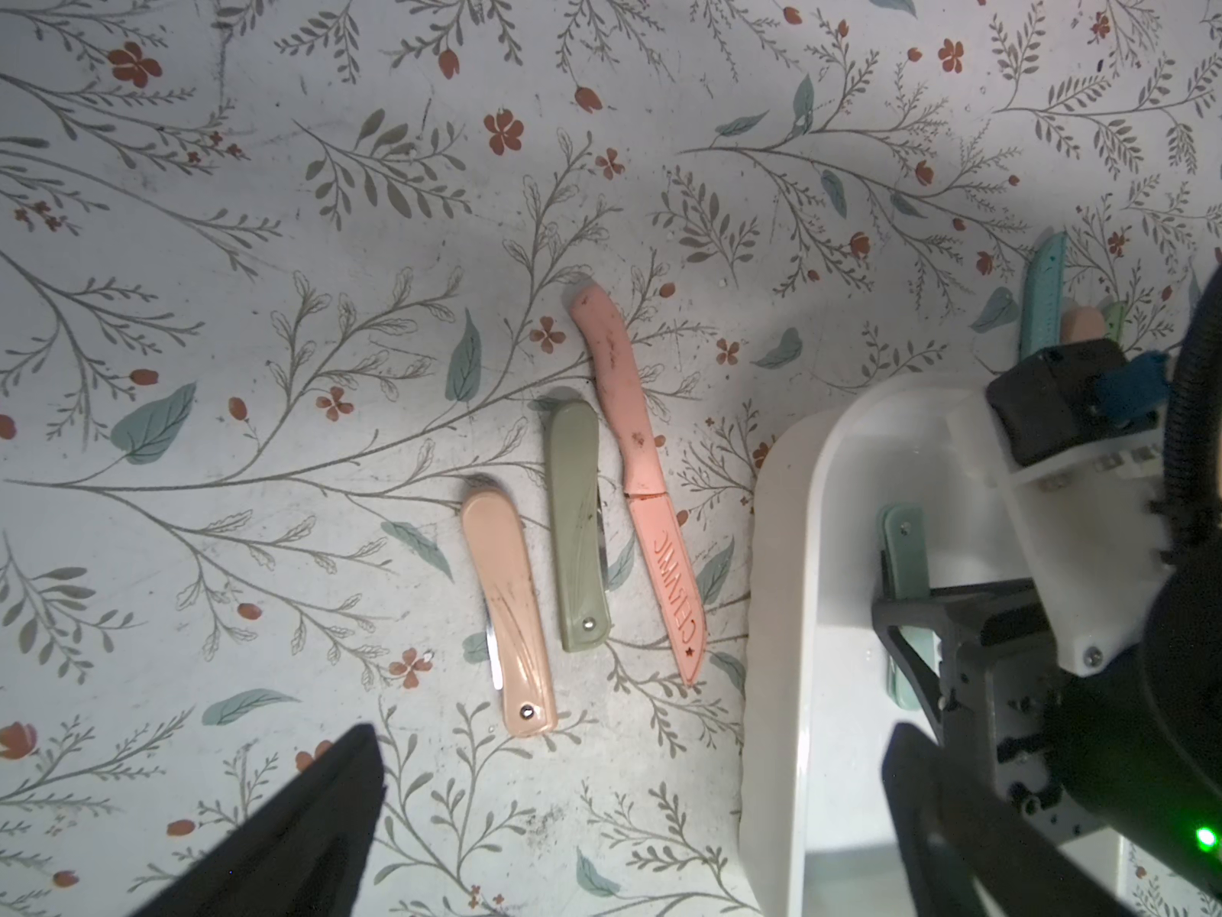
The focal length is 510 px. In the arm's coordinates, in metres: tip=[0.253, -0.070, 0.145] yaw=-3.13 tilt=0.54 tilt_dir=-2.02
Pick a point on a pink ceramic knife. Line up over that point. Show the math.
Pink ceramic knife: at (652, 491)
Where the gripper would land: (553, 586)
Error right in the image: about 0.043 m
Error up in the image: about 0.037 m
Image right, in the arm's axes = (cos(yaw), sin(yaw)) = (cos(-3.13), sin(-3.13)) = (-1.000, -0.012)
Image up, in the arm's axes = (-sin(yaw), cos(yaw)) = (0.012, -1.000)
Move = error right * image right + error up * image up = 0.043 * (-1.000, -0.012) + 0.037 * (0.012, -1.000) = (-0.043, -0.038) m
New position = tip + move = (0.253, -0.070) + (-0.043, -0.038) = (0.210, -0.108) m
Length of the move = sqrt((-0.043)^2 + (-0.038)^2) = 0.057 m
Lined up already (within 0.02 m)? 0.057 >= 0.02, so no
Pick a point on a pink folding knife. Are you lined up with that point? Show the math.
Pink folding knife: at (509, 611)
Where the gripper would land: (553, 586)
Error right in the image: about -0.018 m
Error up in the image: about -0.008 m
Image right, in the arm's axes = (cos(yaw), sin(yaw)) = (cos(-3.13), sin(-3.13)) = (-1.000, -0.012)
Image up, in the arm's axes = (-sin(yaw), cos(yaw)) = (0.012, -1.000)
Move = error right * image right + error up * image up = -0.018 * (-1.000, -0.012) + (-0.008) * (0.012, -1.000) = (0.018, 0.008) m
New position = tip + move = (0.253, -0.070) + (0.018, 0.008) = (0.271, -0.062) m
Length of the move = sqrt(0.018^2 + 0.008^2) = 0.01970 m
Lined up (within 0.02 m)? 0.01970 < 0.02, so yes
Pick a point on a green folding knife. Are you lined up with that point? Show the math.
Green folding knife: at (576, 524)
Where the gripper would land: (553, 586)
Error right in the image: about 0.009 m
Error up in the image: about 0.025 m
Image right, in the arm's axes = (cos(yaw), sin(yaw)) = (cos(-3.13), sin(-3.13)) = (-1.000, -0.012)
Image up, in the arm's axes = (-sin(yaw), cos(yaw)) = (0.012, -1.000)
Move = error right * image right + error up * image up = 0.009 * (-1.000, -0.012) + 0.025 * (0.012, -1.000) = (-0.009, -0.025) m
New position = tip + move = (0.253, -0.070) + (-0.009, -0.025) = (0.244, -0.095) m
Length of the move = sqrt((-0.009)^2 + (-0.025)^2) = 0.027 m
Lined up (within 0.02 m)? 0.027 >= 0.02, so no
